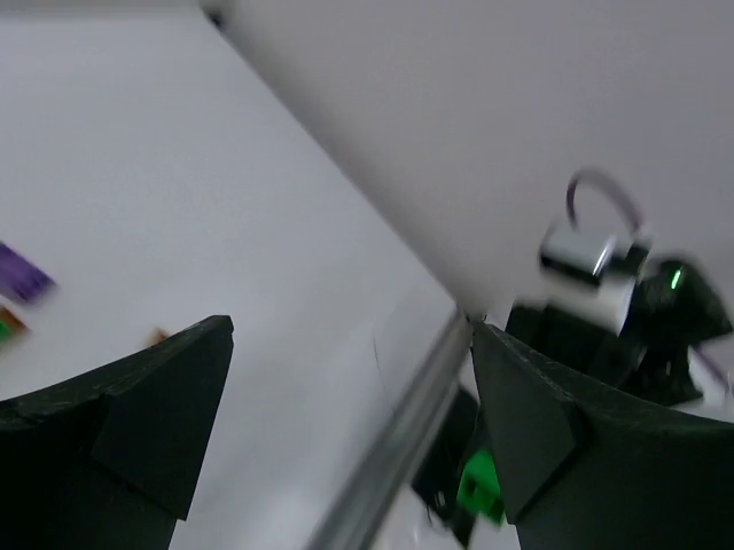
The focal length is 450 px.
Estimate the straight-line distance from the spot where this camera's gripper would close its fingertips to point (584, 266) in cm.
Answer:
20.1

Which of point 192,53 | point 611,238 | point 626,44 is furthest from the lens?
point 192,53

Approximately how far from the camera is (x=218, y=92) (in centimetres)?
71.9

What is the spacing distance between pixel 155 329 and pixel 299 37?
56.5 cm

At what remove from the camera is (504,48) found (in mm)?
629

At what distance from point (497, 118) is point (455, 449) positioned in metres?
0.49

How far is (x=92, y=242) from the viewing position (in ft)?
1.57

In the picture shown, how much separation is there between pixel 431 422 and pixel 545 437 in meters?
0.60

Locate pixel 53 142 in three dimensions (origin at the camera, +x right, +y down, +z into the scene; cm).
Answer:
(-35.8, -15.6, 50.8)

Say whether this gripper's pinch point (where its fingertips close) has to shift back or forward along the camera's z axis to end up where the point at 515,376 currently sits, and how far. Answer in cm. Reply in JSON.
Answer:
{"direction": "back", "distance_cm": 4.6}

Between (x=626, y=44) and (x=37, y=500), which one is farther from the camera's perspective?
(x=626, y=44)

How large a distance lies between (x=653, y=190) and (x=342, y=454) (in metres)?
0.55

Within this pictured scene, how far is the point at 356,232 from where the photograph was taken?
75.2cm

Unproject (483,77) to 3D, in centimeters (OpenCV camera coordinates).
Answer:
(17.2, -29.8, 66.0)

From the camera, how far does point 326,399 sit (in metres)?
0.56

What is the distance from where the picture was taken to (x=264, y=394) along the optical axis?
513 millimetres

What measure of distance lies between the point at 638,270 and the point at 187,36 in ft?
2.51

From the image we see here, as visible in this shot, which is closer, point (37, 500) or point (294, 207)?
point (37, 500)

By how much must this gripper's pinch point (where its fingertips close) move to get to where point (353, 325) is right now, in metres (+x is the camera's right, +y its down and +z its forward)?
(-0.013, 0.050, 0.498)

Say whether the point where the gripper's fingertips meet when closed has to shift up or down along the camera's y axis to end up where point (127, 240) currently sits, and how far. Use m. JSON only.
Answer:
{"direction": "up", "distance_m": 0.061}

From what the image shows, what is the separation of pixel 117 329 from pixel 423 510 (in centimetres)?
41.5

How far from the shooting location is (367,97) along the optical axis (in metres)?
0.76

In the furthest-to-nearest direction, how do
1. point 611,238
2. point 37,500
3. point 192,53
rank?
point 192,53
point 611,238
point 37,500

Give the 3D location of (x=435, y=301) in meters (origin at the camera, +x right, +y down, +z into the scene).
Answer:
(0.119, 0.040, 0.790)

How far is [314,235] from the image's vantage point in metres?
0.69

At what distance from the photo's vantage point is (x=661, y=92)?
22.32 inches
